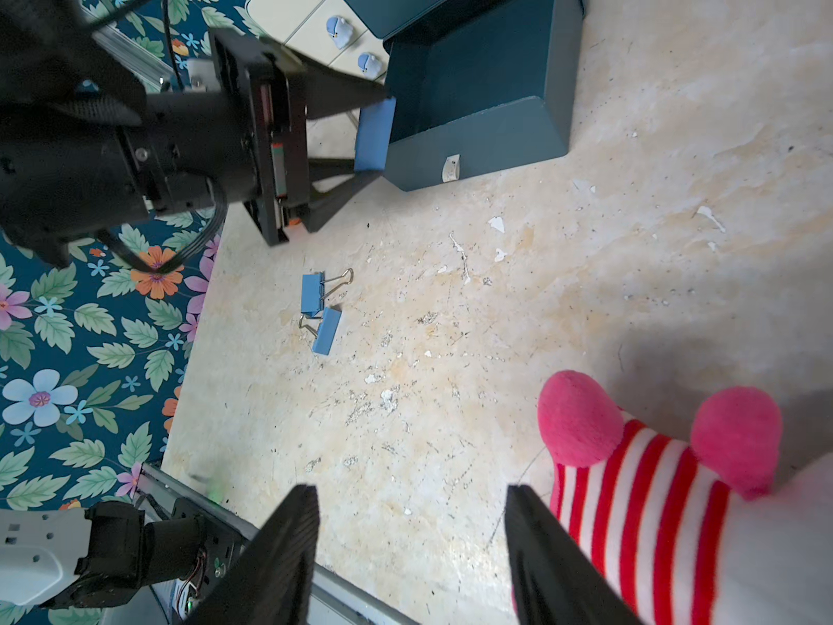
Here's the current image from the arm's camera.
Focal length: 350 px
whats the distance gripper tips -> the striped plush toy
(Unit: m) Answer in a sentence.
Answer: The distance separating the striped plush toy from the fingertips is 0.118 meters.
